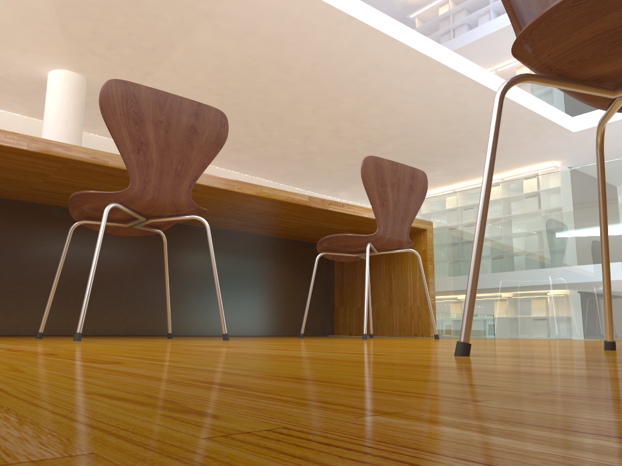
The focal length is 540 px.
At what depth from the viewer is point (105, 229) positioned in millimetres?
1705

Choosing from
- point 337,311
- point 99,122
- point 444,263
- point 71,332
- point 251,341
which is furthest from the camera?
point 99,122

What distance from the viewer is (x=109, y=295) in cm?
244

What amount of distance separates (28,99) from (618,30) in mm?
7729

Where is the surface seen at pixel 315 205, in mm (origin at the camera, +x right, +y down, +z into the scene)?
(20, -118, 2345)

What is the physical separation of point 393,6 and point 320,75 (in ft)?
21.7

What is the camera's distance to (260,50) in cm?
591

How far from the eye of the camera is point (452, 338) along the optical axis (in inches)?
91.6

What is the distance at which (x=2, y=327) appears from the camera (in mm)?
2156

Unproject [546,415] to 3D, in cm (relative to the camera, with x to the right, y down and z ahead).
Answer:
(8, 6, 18)

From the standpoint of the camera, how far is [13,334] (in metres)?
2.18

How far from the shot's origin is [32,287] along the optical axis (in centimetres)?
224

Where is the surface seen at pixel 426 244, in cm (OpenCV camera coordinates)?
(60, 6, 282)

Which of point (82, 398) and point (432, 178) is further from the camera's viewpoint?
point (432, 178)

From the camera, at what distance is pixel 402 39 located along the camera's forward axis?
5.63m

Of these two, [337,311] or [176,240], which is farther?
[337,311]

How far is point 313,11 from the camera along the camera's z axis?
5228mm

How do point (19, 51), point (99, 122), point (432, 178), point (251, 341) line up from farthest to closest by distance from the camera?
point (432, 178)
point (99, 122)
point (19, 51)
point (251, 341)

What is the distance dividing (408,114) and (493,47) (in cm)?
299

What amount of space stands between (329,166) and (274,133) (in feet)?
5.30

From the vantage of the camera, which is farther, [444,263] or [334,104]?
[334,104]

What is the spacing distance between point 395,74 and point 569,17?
592 centimetres

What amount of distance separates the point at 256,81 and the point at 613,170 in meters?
4.93
